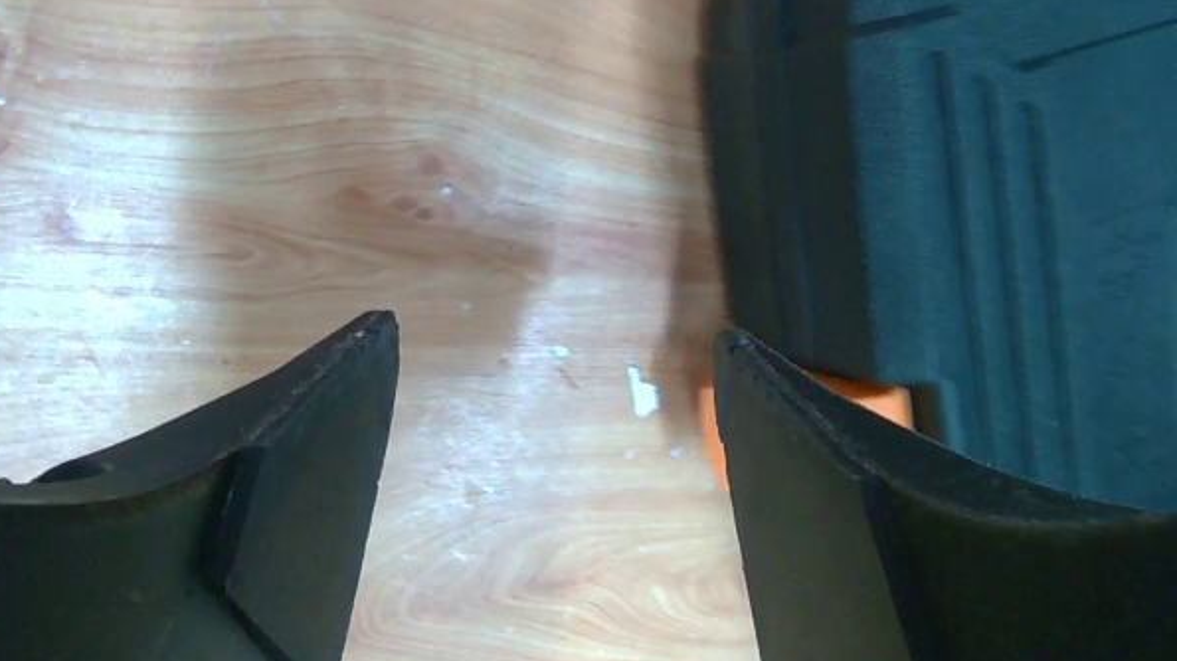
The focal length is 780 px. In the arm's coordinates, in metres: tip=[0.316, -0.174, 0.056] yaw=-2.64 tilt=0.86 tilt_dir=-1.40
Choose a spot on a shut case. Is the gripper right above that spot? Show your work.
Shut case: pixel (980, 119)
Where the gripper would land: (488, 304)
Gap right in the image ≈ 0.084 m
Gap up in the image ≈ 0.045 m
Image right, in the arm's axes = (cos(yaw), sin(yaw)) = (cos(-2.64), sin(-2.64)) = (-0.877, -0.481)
Image up, in the arm's axes = (-sin(yaw), cos(yaw)) = (0.481, -0.877)
Move = gap right × image right + gap up × image up = 0.084 × (-0.877, -0.481) + 0.045 × (0.481, -0.877) = (-0.052, -0.080) m
New position = tip + move = (0.316, -0.174) + (-0.052, -0.080) = (0.264, -0.254) m
Length of the move = √((-0.052)² + (-0.080)²) = 0.095 m
Lined up (within 0.02 m)? 0.095 ≥ 0.02, so no
